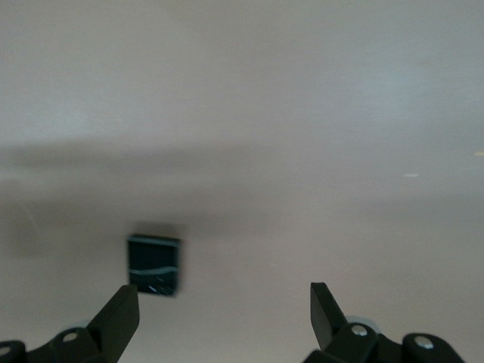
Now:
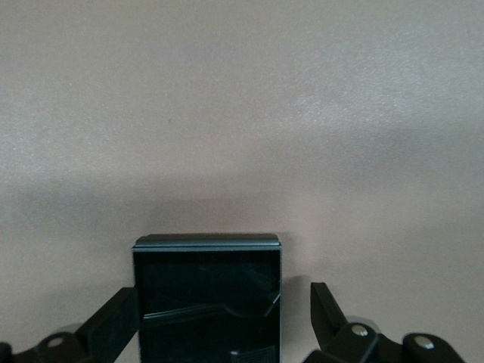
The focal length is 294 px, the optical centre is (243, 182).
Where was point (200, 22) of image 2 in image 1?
[151, 158]
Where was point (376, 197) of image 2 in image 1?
[214, 228]
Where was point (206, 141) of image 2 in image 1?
[152, 200]
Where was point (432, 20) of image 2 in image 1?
[236, 166]
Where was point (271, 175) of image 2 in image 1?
[175, 215]
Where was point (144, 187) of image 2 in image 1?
[130, 213]
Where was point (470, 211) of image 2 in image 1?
[250, 237]
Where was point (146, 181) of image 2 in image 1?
[131, 211]
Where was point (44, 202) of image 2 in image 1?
[95, 214]
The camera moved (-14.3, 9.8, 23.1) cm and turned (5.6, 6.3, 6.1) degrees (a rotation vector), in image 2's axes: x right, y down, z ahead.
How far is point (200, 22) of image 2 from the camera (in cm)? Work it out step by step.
Same point in image 1: (151, 158)
Lens distortion: small
Without the rotation = (151, 158) rotated by (-5.6, -6.3, -6.1) degrees = (114, 198)
Shift in y = 198 - 22 = 176 px
Pixels from centre = 198 - 182 = 16 px
Depth = (focal length * move down - pixels from centre * move ahead) / shift = (294 * 9.8 - 16 * 23.1) / 176 = (2881.2 - 369.6) / 176 = 2511.6 / 176 = 14.3 cm
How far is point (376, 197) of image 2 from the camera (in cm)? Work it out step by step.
Same point in image 1: (214, 228)
Lens distortion: small
Without the rotation = (214, 228) rotated by (-5.6, -6.3, -6.1) degrees = (187, 264)
Shift in x = 187 - 376 = -189 px
Pixels from centre = 187 - 243 = -56 px
Depth = (focal length * move right - pixels from centre * move ahead) / shift = (294 * (-14.3) - (-56) * 23.1) / (-189) = (-4204.2 - (-1293.6)) / (-189) = -2910.6 / (-189) = 15.4 cm
